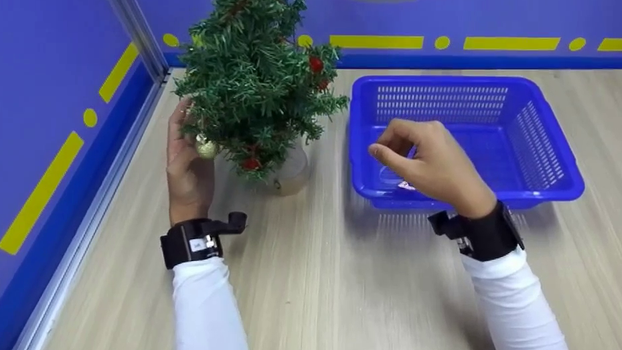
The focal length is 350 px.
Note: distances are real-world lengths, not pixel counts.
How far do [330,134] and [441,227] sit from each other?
35.0 cm

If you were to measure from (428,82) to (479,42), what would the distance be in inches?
10.05

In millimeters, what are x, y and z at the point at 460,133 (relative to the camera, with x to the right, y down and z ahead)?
(308, -86, 696)

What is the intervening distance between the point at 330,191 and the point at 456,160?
296 mm

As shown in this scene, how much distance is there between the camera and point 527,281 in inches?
15.04

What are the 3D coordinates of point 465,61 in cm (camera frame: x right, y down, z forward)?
(37.5, -27.5, 80.5)

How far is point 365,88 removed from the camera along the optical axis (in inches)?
24.89

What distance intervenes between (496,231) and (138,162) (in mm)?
643

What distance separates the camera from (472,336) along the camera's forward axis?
1.611 ft

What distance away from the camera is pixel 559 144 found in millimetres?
532

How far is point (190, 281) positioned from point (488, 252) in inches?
14.44

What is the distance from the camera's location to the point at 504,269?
15.00 inches

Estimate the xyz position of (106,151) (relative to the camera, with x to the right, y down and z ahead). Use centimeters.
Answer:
(-40.9, -5.0, 77.0)

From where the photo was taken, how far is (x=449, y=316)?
20.14 inches

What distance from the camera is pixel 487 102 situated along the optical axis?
656 millimetres

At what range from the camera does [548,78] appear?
0.766 meters

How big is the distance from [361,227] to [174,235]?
283mm

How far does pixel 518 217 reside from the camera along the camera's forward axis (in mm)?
585
